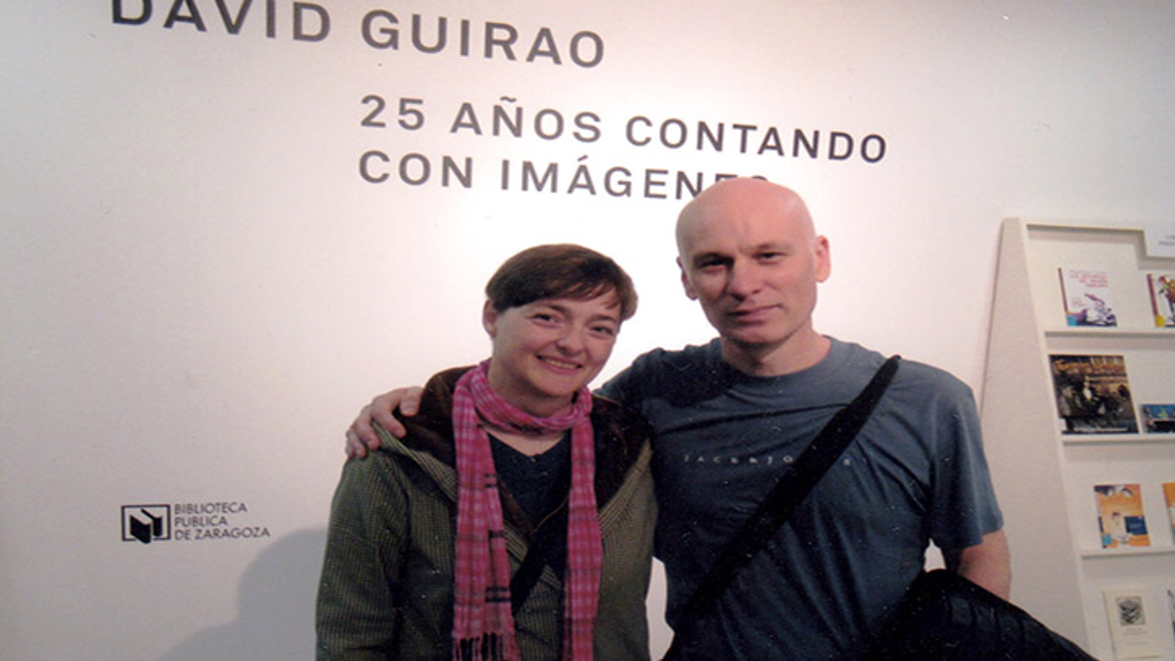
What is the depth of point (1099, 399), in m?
2.58
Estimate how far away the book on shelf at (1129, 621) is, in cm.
251.4
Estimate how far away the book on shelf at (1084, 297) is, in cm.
261.7
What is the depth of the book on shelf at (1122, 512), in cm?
257.2
